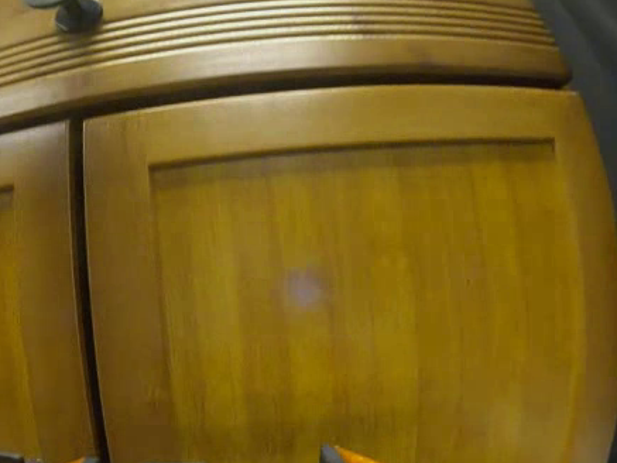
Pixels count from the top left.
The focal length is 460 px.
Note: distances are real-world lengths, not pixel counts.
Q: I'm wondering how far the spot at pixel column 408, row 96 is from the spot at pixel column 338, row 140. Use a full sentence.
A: The distance separating the spot at pixel column 338, row 140 and the spot at pixel column 408, row 96 is roughly 43mm.
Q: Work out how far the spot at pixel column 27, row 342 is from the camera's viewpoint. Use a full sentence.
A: The camera sees the spot at pixel column 27, row 342 at a depth of 170mm.
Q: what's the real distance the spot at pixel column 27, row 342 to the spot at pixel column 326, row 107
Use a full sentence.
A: The spot at pixel column 27, row 342 and the spot at pixel column 326, row 107 are 181mm apart.
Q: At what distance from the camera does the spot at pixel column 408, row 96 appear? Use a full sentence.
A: The spot at pixel column 408, row 96 is at a depth of 196mm.
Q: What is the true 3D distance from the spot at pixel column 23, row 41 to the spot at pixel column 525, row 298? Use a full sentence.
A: As the crow flies, the spot at pixel column 23, row 41 to the spot at pixel column 525, row 298 is 295mm.
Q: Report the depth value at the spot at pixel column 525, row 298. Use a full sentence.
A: Looking through the camera, the spot at pixel column 525, row 298 is about 190mm away.
